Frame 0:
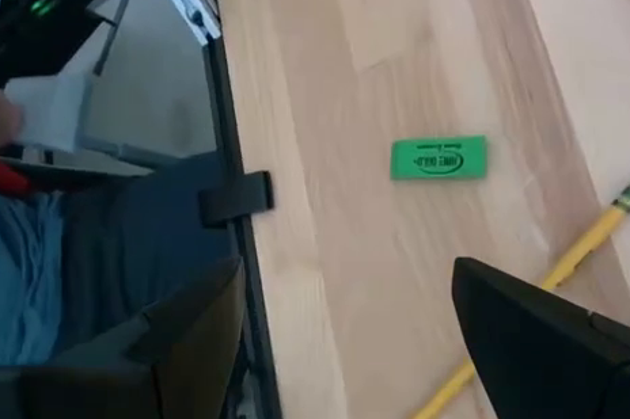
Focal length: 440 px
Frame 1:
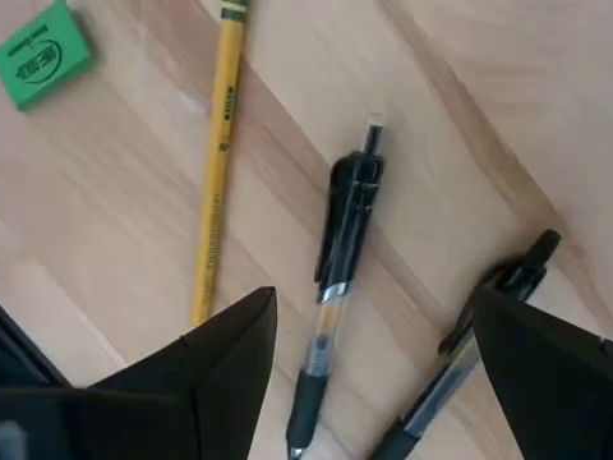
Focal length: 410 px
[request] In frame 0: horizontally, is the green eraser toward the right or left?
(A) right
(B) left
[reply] A
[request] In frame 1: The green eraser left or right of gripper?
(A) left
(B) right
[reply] A
